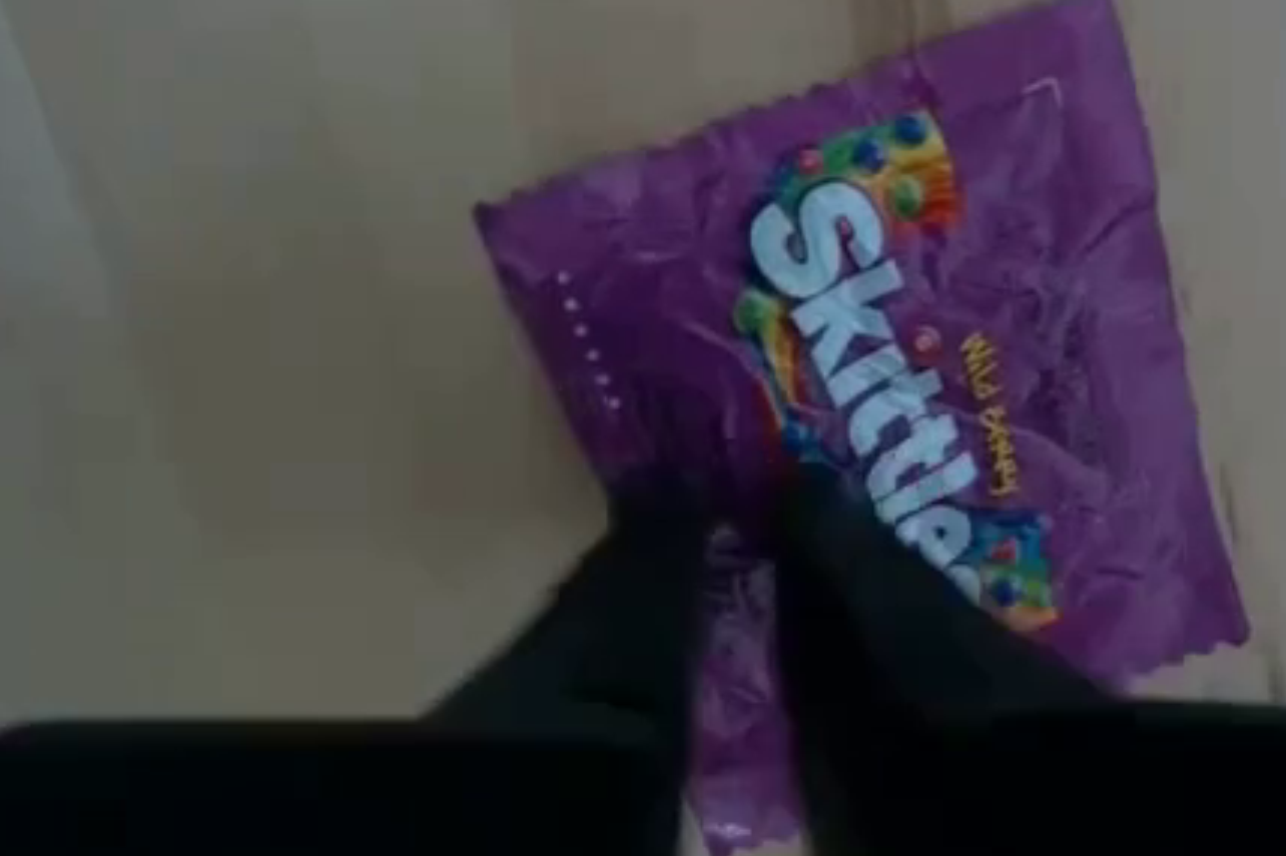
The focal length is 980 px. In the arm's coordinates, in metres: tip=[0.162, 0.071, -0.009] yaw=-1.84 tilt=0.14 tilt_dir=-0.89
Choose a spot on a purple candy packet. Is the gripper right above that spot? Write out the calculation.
Purple candy packet: at (908, 391)
Where the gripper would land: (701, 484)
Offset right in the picture ≈ 0.023 m
Offset up in the picture ≈ 0.012 m
Picture right, in the arm's axes = (cos(yaw), sin(yaw)) = (cos(-1.84), sin(-1.84)) = (-0.266, -0.964)
Picture up, in the arm's axes = (-sin(yaw), cos(yaw)) = (0.964, -0.266)
Move = offset right · picture right + offset up · picture up = 0.023 · (-0.266, -0.964) + 0.012 · (0.964, -0.266) = (0.005, -0.025) m
New position = tip + move = (0.162, 0.071) + (0.005, -0.025) = (0.167, 0.046) m
Length of the move = √(0.005² + (-0.025)²) = 0.025 m
Lined up (within 0.02 m)? 0.025 ≥ 0.02, so no
